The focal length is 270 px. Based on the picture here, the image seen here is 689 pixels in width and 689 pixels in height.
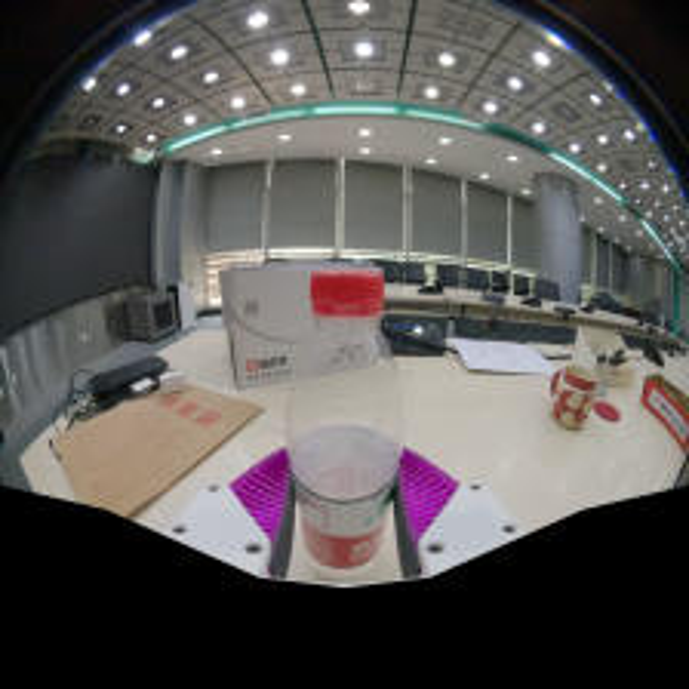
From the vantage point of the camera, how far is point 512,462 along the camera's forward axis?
279mm

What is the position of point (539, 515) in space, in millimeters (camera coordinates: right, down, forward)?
(214, 190, 184)

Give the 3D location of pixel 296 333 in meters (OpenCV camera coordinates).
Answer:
(-0.092, -0.017, 0.497)

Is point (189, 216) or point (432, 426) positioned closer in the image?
point (432, 426)

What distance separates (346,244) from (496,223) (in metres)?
3.573

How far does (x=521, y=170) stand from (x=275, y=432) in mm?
5402

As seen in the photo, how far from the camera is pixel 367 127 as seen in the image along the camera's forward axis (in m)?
2.852

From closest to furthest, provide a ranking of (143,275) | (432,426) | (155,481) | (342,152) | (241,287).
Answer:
(155,481) → (432,426) → (241,287) → (143,275) → (342,152)

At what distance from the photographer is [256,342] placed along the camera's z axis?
0.464 metres

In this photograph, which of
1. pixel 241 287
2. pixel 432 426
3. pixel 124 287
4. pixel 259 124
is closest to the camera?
pixel 432 426

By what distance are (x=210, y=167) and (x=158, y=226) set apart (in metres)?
1.828

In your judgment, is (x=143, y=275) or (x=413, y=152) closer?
(x=143, y=275)

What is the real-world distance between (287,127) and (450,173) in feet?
11.548

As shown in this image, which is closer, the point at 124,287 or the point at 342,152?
the point at 124,287

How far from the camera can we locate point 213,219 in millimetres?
4428

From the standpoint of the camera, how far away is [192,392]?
443 mm

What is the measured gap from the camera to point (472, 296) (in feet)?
6.462

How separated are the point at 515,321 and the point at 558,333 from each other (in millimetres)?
541

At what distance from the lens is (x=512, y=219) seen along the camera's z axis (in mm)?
4993

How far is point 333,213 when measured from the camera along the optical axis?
472.3 centimetres

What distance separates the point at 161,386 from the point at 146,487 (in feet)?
0.834

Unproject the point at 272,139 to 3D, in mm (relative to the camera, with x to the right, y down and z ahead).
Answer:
(-1161, -3189, 3180)

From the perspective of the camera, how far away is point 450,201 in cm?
482.7
